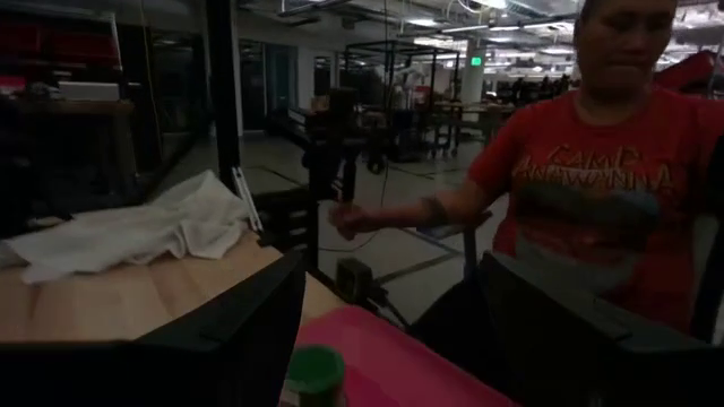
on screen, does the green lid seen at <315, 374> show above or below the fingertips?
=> The green lid seen at <315, 374> appears below the fingertips in the image.
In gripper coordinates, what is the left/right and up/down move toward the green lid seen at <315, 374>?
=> The sideways and vertical offset from the gripper's axis to the green lid seen at <315, 374> is 43 millimeters left and 130 millimeters down.
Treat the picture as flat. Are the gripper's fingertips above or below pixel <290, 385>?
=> The gripper's fingertips appear above pixel <290, 385> in the picture.
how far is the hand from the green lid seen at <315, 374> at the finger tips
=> About 164 millimeters from the green lid seen at <315, 374>.
